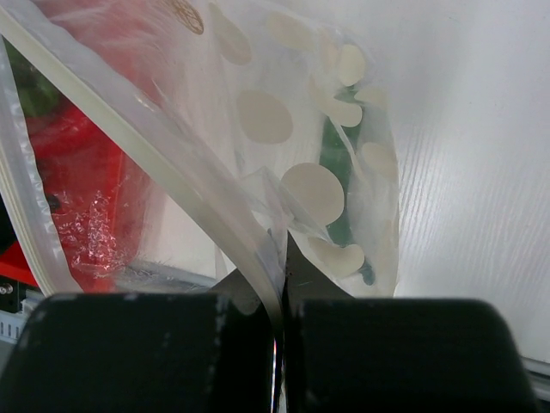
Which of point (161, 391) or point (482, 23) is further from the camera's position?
point (482, 23)

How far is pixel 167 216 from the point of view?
1.174 feet

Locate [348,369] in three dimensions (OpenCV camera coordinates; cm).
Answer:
(0.7, 1.5, 3.0)

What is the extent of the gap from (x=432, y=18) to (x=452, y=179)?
0.141 m

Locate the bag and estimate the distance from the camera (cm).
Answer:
(266, 120), 32.9 cm

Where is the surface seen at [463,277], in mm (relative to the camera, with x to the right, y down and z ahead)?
(180, 70, 315)

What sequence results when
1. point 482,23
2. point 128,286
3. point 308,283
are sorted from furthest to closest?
point 128,286, point 482,23, point 308,283

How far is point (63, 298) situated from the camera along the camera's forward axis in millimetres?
35

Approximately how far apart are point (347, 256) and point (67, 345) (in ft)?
1.042

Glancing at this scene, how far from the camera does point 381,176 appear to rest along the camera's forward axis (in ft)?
1.038

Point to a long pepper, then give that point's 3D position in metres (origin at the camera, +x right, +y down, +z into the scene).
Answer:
(339,172), at (0.063, -0.030, 0.324)

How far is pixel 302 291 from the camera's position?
0.282 ft

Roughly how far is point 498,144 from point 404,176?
0.084 metres

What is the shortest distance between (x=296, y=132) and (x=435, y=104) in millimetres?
127

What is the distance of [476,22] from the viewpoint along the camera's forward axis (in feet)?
0.923

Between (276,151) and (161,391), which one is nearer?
(161,391)

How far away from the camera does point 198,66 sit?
0.322 metres

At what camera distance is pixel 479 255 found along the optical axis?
1.014 ft

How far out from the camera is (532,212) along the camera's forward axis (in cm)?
29.5
